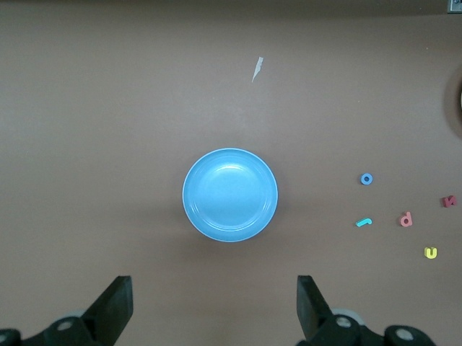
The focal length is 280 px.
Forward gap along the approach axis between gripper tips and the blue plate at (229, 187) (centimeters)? Roughly 43.5 centimetres
